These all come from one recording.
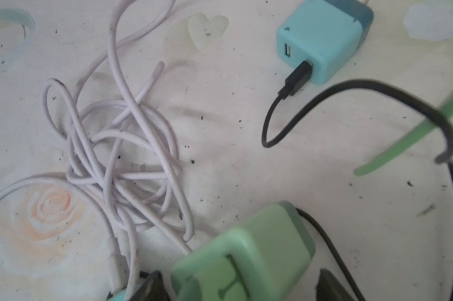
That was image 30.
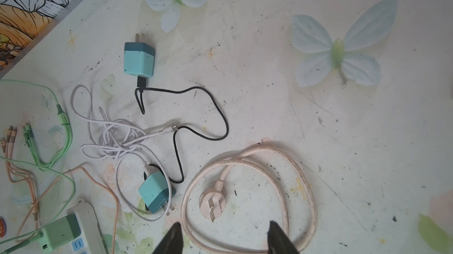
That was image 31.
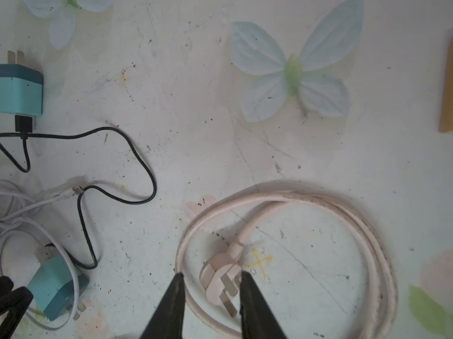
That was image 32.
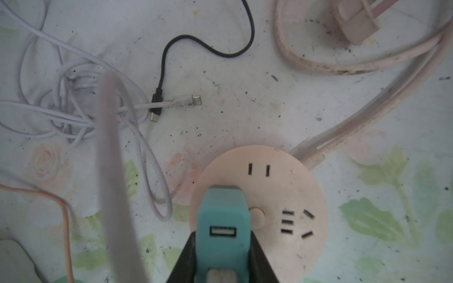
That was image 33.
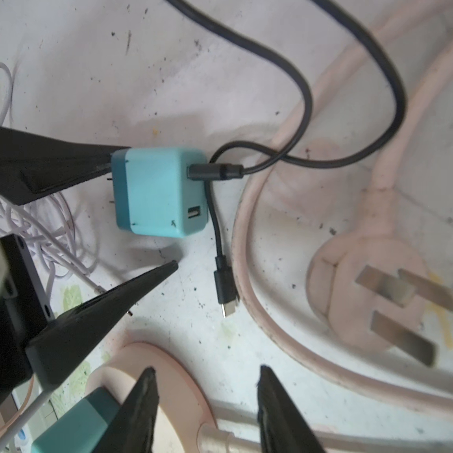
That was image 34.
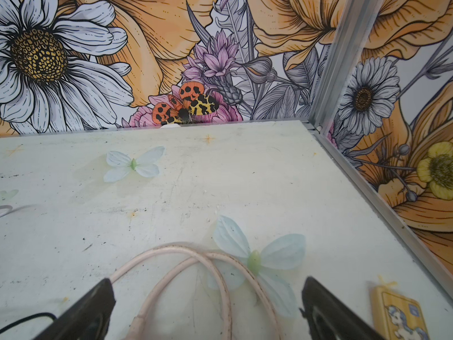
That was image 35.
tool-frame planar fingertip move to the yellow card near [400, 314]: 158 millimetres right, 73 millimetres down
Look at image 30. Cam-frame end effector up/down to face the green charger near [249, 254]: up
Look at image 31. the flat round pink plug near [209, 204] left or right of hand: left
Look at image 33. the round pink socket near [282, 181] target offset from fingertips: 44 millimetres right, 18 millimetres up, 29 millimetres forward
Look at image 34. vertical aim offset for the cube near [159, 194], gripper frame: 46 millimetres up
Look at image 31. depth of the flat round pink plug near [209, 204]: 225 millimetres
